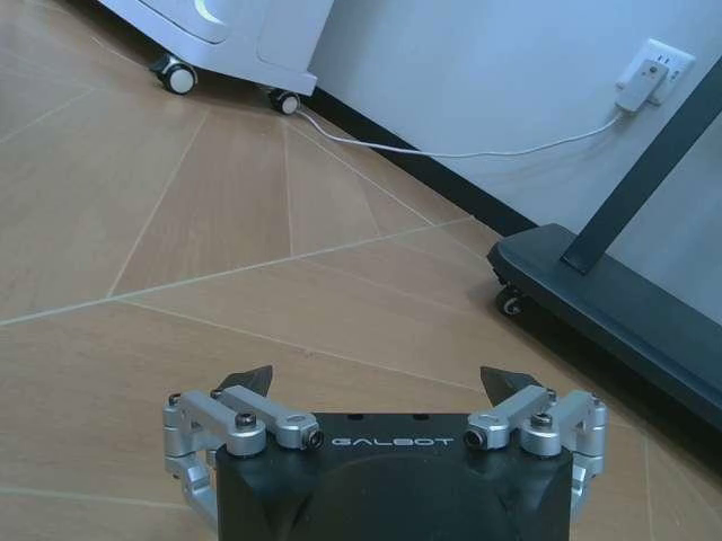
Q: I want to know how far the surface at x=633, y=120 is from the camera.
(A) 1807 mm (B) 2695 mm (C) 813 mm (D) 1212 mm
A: C
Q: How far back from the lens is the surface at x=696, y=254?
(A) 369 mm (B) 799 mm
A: B
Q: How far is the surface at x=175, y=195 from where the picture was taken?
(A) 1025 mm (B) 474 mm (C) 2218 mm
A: B
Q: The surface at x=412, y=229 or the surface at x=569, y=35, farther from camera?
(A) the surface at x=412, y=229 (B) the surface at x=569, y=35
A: B
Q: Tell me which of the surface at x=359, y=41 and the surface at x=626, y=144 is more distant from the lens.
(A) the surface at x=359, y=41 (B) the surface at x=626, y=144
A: A
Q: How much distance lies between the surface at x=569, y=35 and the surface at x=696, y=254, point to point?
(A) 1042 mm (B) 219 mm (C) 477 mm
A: C
